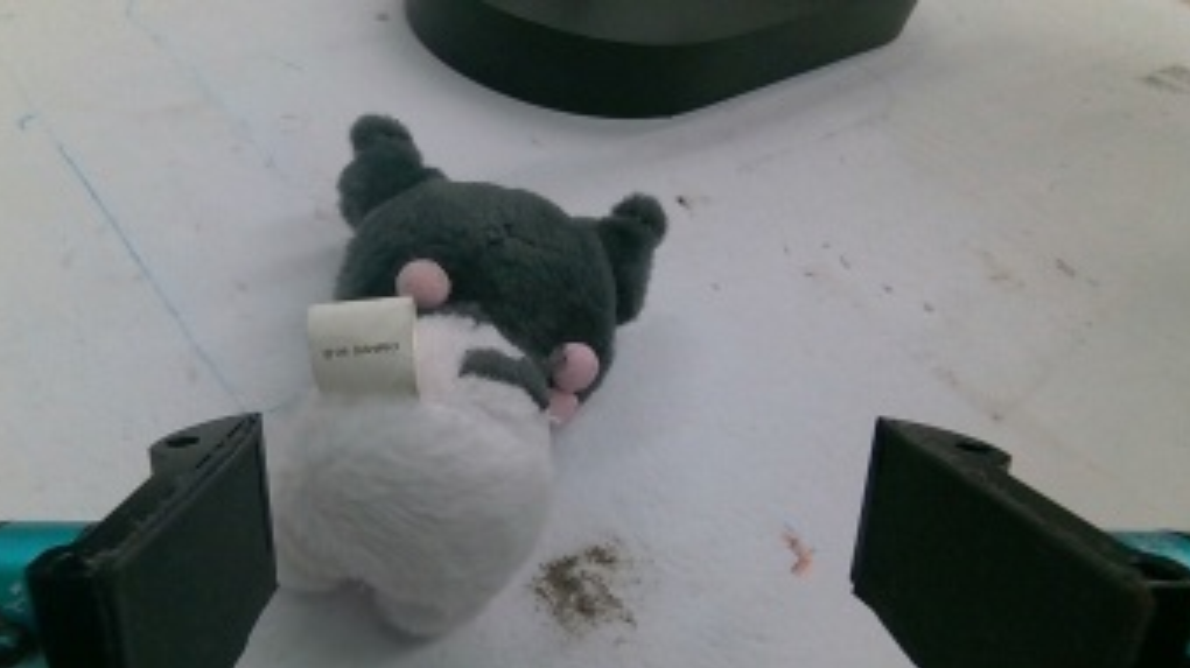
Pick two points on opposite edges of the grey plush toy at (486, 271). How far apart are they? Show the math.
True size ≈ 7.2 cm
Endpoints: (353, 231), (634, 317)
Size in the image = √((634 - 353)² + (317 - 231)²) = 294 px
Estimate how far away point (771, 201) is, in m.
0.277
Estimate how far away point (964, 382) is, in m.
0.231
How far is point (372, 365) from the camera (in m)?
0.124
